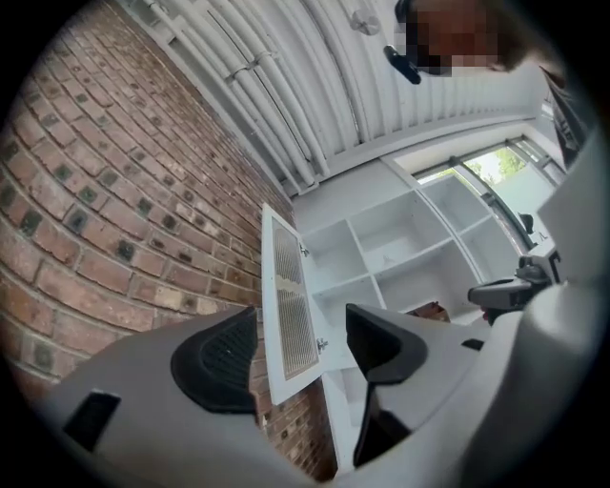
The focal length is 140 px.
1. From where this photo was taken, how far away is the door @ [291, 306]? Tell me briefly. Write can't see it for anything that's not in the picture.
I'd estimate 44.6 cm.
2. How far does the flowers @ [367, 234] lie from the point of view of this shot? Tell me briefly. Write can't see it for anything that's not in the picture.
can't see it
